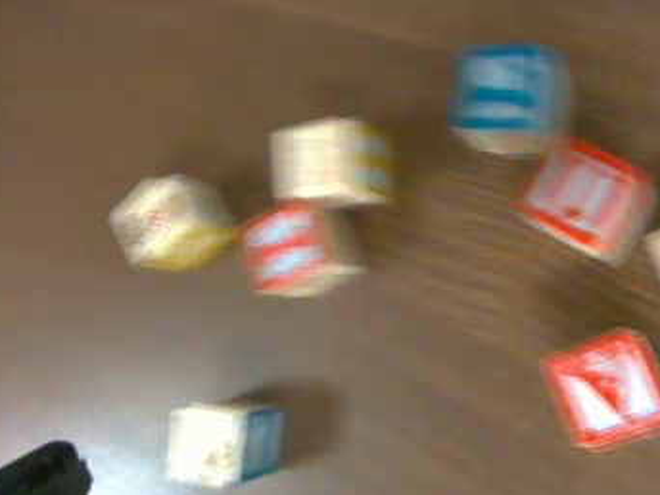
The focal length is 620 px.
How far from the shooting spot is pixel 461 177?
255mm

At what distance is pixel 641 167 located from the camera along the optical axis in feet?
0.72

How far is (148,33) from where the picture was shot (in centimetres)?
36.2

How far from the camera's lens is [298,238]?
25.2cm

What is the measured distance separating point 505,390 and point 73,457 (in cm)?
17.4

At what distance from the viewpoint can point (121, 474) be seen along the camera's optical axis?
0.32 meters

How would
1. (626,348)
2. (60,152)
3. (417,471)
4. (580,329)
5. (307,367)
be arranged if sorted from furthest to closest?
(60,152)
(307,367)
(417,471)
(580,329)
(626,348)

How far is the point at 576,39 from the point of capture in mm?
239

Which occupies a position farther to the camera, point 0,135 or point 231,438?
point 0,135

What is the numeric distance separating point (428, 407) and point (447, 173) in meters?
0.10

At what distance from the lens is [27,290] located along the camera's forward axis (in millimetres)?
378

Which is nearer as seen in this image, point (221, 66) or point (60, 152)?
point (221, 66)

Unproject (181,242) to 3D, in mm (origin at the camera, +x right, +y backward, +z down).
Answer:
(-69, -298, -2)

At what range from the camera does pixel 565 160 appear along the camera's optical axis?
20.4cm

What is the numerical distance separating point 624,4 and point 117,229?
270 mm

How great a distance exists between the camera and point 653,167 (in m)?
0.22

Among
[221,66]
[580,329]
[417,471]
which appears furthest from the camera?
[221,66]

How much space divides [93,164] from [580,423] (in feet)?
0.97

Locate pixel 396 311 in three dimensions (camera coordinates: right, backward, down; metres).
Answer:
(0.028, -0.260, 0.027)

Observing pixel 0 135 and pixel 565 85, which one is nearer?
pixel 565 85

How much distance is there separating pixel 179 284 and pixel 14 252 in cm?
13.4

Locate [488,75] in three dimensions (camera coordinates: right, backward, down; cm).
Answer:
(5.7, -22.1, -6.2)

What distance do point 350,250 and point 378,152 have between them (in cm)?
4.4
